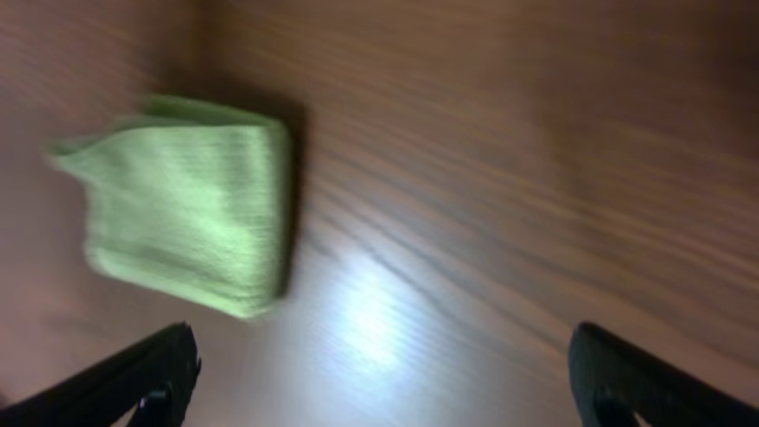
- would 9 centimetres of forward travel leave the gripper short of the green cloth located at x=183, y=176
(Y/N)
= Y
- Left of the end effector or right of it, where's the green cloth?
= left
